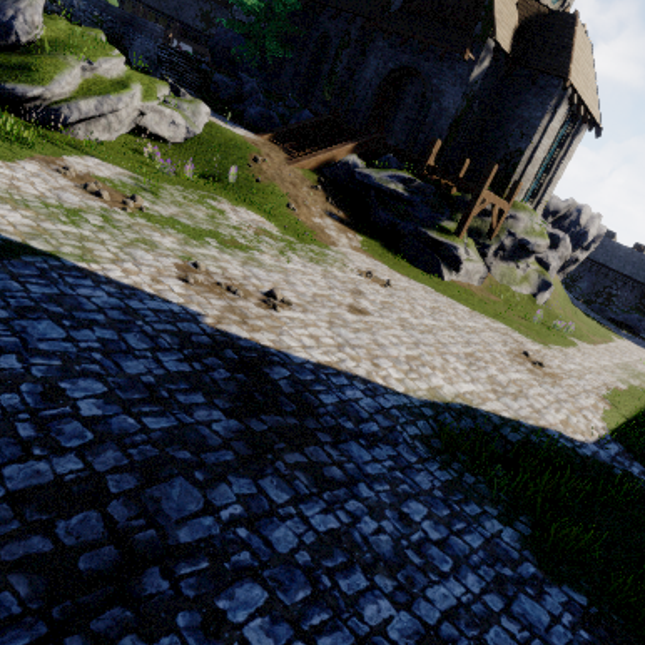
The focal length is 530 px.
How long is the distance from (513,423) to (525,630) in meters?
5.46

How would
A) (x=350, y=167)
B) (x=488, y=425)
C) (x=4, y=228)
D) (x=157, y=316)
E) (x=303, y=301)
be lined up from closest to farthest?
(x=157, y=316) → (x=4, y=228) → (x=488, y=425) → (x=303, y=301) → (x=350, y=167)

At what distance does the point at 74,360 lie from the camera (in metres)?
5.93

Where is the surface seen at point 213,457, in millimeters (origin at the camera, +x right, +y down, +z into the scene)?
(-1087, 1378, 5331)

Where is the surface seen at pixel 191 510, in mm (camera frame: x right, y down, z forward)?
(-1147, 1676, 4627)

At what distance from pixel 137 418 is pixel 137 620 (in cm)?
221

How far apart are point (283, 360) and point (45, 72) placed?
13.5 metres

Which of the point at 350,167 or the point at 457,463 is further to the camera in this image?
the point at 350,167

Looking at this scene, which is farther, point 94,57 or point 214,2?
point 214,2

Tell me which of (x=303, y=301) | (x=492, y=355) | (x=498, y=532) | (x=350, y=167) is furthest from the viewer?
(x=350, y=167)

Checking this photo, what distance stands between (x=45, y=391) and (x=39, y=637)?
2.53m

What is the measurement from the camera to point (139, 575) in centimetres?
396

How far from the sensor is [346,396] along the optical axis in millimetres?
7973

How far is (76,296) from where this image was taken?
727 centimetres

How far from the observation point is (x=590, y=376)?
55.3 feet

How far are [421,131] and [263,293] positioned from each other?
64.9 ft

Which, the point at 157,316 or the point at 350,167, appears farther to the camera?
the point at 350,167

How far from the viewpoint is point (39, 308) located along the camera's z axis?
21.7 ft

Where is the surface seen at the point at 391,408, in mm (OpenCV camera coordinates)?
(1118, 1403, 8328)

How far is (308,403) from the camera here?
24.1ft

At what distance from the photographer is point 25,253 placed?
313 inches

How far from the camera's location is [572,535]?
6.97m

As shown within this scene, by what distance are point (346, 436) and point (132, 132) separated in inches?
680
